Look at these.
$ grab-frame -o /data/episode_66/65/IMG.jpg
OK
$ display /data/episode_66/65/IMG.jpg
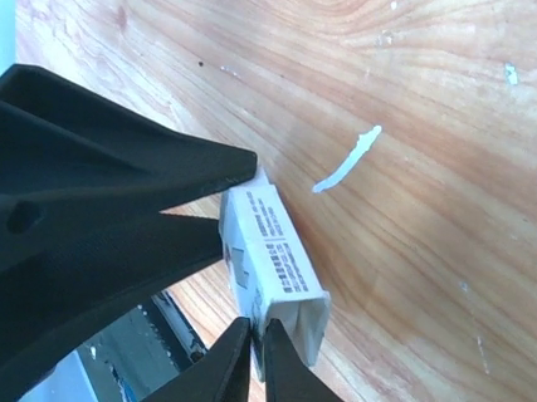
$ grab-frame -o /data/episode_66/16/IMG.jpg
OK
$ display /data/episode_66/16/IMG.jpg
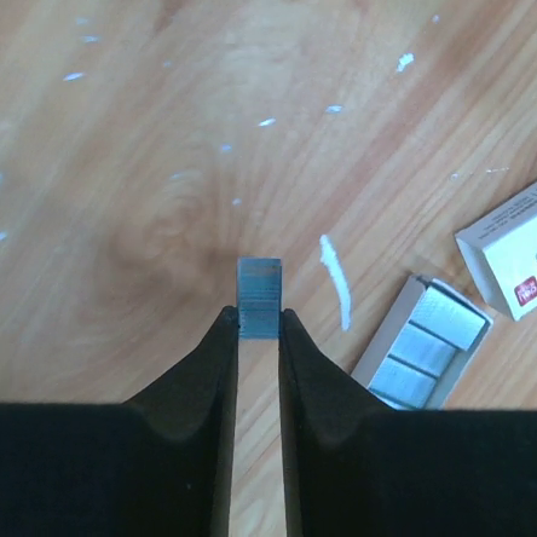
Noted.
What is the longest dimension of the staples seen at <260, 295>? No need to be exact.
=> It's about 0.02 m long.
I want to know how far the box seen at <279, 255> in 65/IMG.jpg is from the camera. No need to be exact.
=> Roughly 0.16 m.
